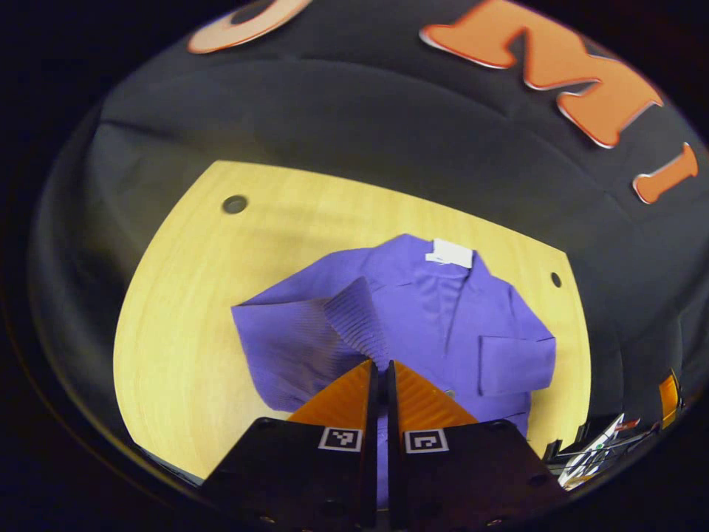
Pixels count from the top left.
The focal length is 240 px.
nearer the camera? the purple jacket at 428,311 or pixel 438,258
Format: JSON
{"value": "purple jacket at 428,311"}
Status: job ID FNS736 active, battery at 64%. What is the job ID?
FNS736
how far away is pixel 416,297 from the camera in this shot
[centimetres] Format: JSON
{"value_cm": 38.6}
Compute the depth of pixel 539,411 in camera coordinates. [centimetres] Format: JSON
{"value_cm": 27.8}
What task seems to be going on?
A gripper seems to be folding or arranging a piece of clothing on a table.
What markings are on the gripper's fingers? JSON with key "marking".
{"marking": "black-and-white square tags"}
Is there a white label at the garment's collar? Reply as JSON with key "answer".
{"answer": "yes"}
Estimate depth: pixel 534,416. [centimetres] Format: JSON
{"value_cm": 27.3}
